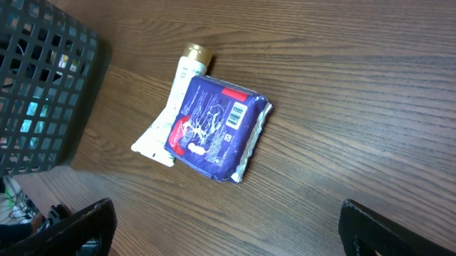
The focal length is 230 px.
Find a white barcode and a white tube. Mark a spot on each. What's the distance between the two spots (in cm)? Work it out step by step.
White barcode: pixel (238, 110), depth ≈ 30.0 cm
White tube: pixel (147, 146), depth ≈ 39.5 cm
Difference in the image plane ≈ 15.9 cm
Depth difference = 39.5 - 30.0 = 9.5 cm
Straight-line distance = √(difference in the image plane² + depth difference²) = √(15.9² + 9.5²) = 18.5 cm
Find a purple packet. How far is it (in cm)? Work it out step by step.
Position in the image: (221, 119)
Opposite edges: (179, 112), (254, 144)
Size in the image = √((254 - 179)² + (144 - 112)²) = 82 px
Physical size ≈ 12.0 cm
Depth = focal length · physical size / size in the image = 230 · 12.0 / 82 = 33.7 cm
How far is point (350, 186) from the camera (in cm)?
27.7
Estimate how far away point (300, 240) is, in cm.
29.5
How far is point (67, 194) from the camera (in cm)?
56.4
